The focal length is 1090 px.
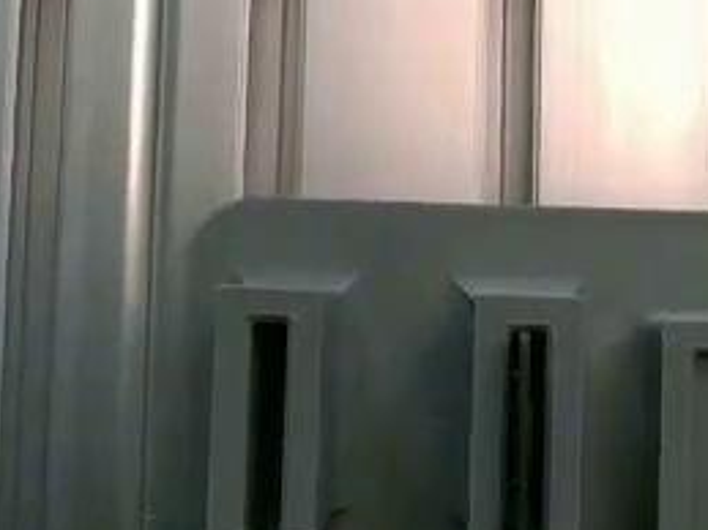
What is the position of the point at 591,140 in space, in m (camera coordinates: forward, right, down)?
(0.178, 0.040, -0.021)

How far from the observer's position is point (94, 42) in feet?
0.61

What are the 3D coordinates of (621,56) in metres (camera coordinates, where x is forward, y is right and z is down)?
(0.178, 0.045, -0.035)

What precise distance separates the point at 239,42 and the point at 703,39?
78 mm

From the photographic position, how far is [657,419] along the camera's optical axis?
0.16 meters

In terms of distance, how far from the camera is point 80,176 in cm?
18.4

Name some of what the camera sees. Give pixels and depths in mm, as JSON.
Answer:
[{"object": "ram", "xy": [520, 520], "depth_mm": 156}]

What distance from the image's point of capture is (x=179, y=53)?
0.18 m

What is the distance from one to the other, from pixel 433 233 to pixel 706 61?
0.06m

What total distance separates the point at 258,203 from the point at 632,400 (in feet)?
0.22

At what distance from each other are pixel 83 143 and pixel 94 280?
2.3 cm

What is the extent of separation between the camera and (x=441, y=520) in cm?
17.3

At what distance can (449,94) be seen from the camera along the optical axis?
180 mm

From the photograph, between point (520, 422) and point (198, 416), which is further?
point (198, 416)

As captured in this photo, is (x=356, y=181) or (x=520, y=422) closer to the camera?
(x=520, y=422)

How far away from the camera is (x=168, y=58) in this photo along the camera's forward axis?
0.18 m

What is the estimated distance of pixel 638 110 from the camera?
0.18 metres
